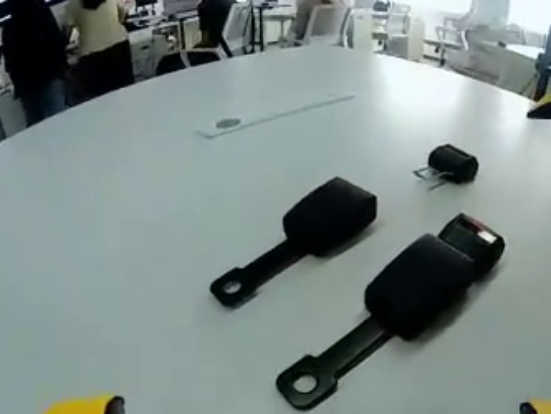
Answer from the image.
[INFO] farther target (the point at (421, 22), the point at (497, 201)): the point at (421, 22)
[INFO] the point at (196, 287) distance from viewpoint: 0.26 m
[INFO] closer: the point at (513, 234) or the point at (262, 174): the point at (513, 234)
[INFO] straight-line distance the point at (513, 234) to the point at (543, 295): 0.08 m
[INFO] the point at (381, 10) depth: 3.78 m
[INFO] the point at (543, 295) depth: 0.22 m
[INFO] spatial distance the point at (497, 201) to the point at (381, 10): 4.38 m
